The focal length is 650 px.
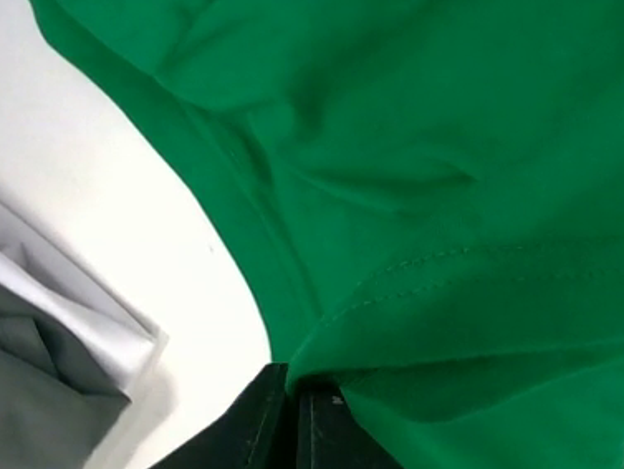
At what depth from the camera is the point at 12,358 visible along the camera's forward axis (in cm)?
28.8

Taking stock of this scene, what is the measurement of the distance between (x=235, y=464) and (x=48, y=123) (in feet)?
0.854

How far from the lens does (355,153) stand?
222mm

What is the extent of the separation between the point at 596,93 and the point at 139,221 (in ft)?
0.648

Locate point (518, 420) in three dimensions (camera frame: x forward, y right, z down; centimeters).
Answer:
(20.6, 6.8, 6.1)

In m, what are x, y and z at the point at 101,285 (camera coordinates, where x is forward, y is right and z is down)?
(0.323, -0.105, 0.026)

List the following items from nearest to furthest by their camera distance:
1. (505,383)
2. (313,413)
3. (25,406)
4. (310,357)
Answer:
(313,413), (310,357), (505,383), (25,406)

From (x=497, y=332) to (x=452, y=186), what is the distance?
8.4 centimetres

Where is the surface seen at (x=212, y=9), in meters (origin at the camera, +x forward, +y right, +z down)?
(0.216, -0.032, -0.072)

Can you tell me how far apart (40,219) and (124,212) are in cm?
5.6

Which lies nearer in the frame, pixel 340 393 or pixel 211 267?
pixel 340 393

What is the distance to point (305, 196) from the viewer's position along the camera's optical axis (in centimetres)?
24.1

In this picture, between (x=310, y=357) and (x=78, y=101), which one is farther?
(x=78, y=101)

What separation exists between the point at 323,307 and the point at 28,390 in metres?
0.142

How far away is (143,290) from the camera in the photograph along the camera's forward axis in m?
0.311

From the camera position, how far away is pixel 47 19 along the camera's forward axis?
258mm

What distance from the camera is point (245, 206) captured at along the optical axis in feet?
0.849

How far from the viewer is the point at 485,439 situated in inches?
7.95

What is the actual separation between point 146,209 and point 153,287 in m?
0.038

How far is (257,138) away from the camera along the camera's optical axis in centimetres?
24.0

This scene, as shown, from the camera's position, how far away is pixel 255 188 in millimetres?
249

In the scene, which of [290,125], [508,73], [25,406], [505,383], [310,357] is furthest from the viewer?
[25,406]
